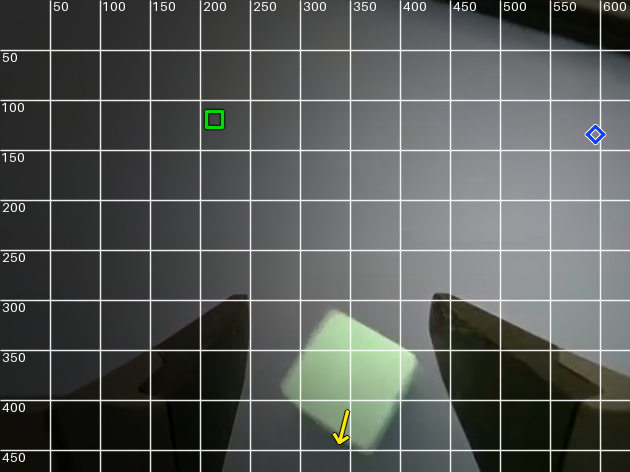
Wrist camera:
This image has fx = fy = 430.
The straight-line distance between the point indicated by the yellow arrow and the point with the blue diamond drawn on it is 164 mm.
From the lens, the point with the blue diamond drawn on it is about 184 mm away.
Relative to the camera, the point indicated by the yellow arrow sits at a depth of 137 mm.
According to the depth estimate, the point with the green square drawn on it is 214 mm from the camera.
